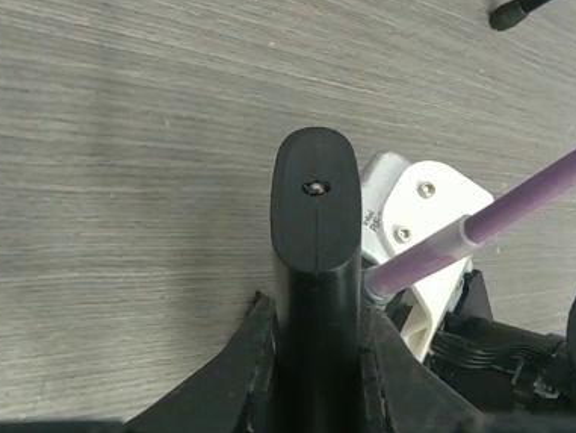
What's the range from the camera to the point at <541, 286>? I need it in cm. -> Roughly 55.4cm from the viewpoint.
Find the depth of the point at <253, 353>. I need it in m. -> That's 0.107m.
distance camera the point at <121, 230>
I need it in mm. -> About 290mm from the camera.
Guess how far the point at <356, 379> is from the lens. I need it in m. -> The camera is 0.101m from the point at <356, 379>.
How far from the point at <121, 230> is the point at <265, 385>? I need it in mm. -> It comes to 208mm.
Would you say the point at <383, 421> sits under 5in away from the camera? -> Yes.
